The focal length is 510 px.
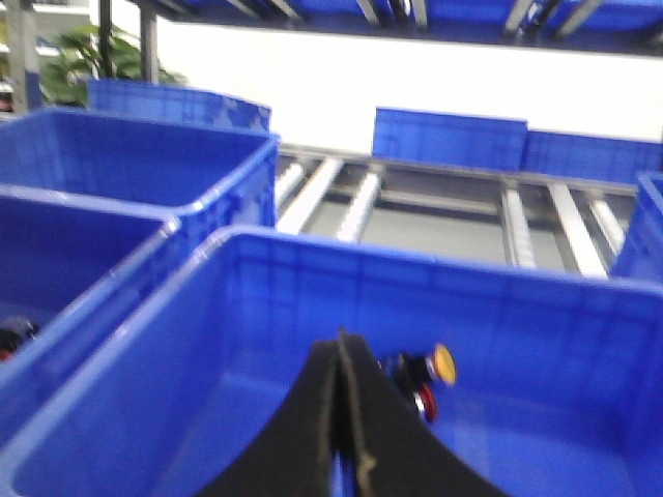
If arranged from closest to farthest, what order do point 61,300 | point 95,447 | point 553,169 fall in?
point 95,447
point 61,300
point 553,169

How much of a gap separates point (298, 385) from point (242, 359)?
0.497 metres

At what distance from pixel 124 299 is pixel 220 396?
0.508ft

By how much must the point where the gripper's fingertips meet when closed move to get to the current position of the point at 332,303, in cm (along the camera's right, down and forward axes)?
(0.1, 3.7, 40.6)

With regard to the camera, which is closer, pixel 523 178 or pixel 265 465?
pixel 265 465

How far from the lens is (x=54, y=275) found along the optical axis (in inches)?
23.61

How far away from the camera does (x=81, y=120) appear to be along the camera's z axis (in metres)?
0.874

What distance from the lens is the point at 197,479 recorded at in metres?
0.440

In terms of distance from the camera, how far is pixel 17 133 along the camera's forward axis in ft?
2.680

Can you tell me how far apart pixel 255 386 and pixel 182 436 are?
9.2cm

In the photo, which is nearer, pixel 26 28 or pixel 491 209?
pixel 491 209

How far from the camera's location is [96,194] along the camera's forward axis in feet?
3.057

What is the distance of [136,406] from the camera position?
1.237 ft

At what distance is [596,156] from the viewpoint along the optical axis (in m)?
1.654

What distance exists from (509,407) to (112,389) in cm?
38.3

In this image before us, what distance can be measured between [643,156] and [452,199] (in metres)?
0.912

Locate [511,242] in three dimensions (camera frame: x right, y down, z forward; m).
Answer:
(0.316, 0.011, 0.887)

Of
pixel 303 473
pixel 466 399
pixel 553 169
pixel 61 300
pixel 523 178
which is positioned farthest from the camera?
pixel 553 169

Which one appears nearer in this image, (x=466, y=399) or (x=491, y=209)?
(x=466, y=399)

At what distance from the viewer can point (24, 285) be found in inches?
24.38

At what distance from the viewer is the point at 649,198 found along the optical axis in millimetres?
662

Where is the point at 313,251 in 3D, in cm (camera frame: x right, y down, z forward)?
(-1.5, 1.4, 49.8)

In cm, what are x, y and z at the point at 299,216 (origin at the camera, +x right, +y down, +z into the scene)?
(-4.9, -3.4, 87.7)

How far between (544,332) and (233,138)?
1.797 feet

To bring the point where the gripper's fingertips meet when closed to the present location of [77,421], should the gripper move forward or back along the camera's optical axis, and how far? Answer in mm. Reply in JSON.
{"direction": "forward", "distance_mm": 196}

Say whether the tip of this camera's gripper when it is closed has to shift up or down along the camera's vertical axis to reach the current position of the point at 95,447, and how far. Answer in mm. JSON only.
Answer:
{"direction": "down", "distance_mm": 106}

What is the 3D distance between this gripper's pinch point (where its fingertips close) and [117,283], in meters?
0.354
